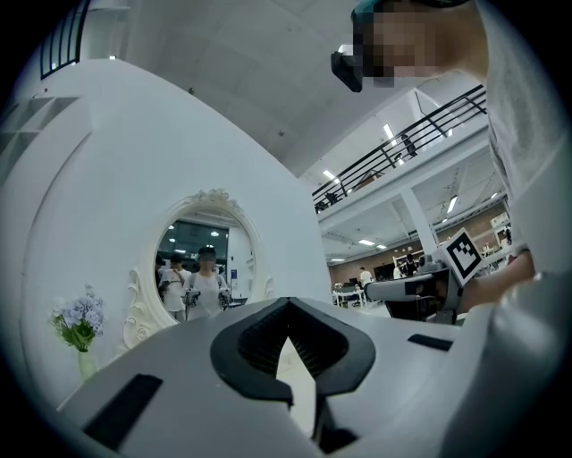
<question>Say the depth of the spot at (189, 199). I need it in feet. Answer in a sentence.</question>
<answer>The distance from the camera to the spot at (189, 199) is 1.8 feet.</answer>
<question>how far behind the spot at (219, 297), depth-wise, is the spot at (309, 265)? I need it in feet. Answer in a sentence.</question>
<answer>Behind the spot at (219, 297), at a greater camera distance, sits the spot at (309, 265), by 1.4 feet.</answer>
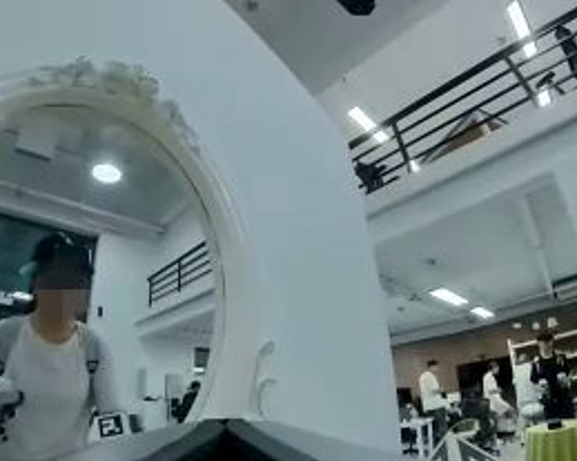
<question>Say the depth of the spot at (417, 232). I need it in feet. Answer in a sentence.</question>
<answer>The distance from the camera to the spot at (417, 232) is 11.0 feet.</answer>
<question>how far behind the spot at (301, 250), depth-wise, is the spot at (477, 99)? I need it in feet. Answer in a sentence.</question>
<answer>Behind the spot at (301, 250), at a greater camera distance, sits the spot at (477, 99), by 8.8 feet.</answer>
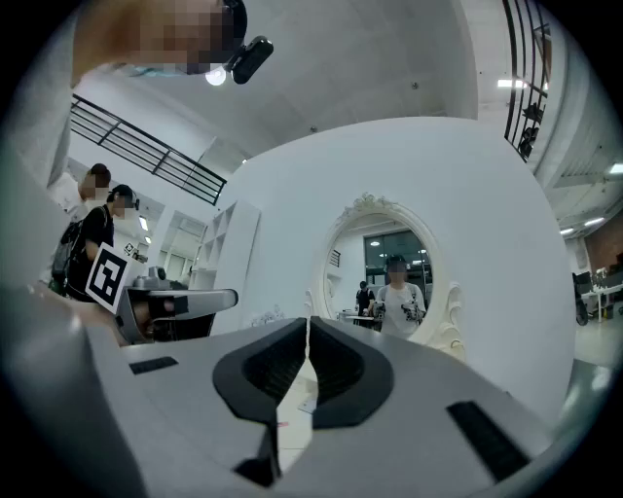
<question>Say the depth of the spot at (426, 157). I need it in feet. Answer in a sentence.</question>
<answer>The distance from the camera to the spot at (426, 157) is 1.8 feet.</answer>
<question>how far behind the spot at (229, 256), depth-wise, is the spot at (261, 187)? I need it in feet. Answer in a sentence.</question>
<answer>Behind the spot at (229, 256), at a greater camera distance, sits the spot at (261, 187), by 1.6 feet.</answer>
